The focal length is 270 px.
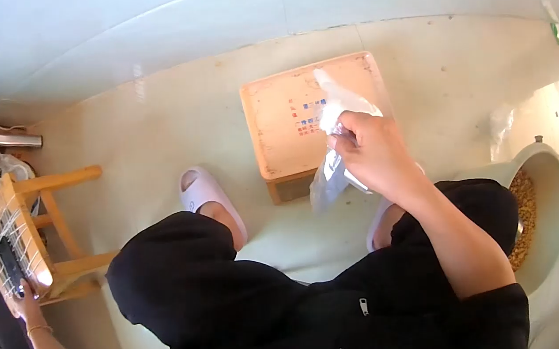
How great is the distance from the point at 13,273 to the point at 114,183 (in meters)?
0.463

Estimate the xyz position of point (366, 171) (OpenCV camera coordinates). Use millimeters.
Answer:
(91, -2, 277)

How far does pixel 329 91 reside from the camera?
1.168ft

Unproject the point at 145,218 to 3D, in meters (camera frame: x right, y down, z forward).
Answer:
(-0.410, 0.143, 0.766)

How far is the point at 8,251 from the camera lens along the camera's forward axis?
39.5 centimetres

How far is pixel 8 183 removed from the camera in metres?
0.394

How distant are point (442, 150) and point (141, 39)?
2.810ft

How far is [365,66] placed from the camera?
589 millimetres

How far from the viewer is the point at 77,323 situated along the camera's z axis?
748 millimetres

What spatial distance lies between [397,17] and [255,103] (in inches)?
21.03

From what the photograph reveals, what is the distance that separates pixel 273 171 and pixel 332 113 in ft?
0.958

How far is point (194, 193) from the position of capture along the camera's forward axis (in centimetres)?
69.5

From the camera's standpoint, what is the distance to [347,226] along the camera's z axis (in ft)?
2.416

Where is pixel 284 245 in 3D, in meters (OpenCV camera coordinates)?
(0.017, 0.189, 0.717)

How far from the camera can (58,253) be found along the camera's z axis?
0.798 meters

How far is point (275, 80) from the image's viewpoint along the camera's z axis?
61.0 cm

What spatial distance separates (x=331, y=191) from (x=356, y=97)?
0.460 feet
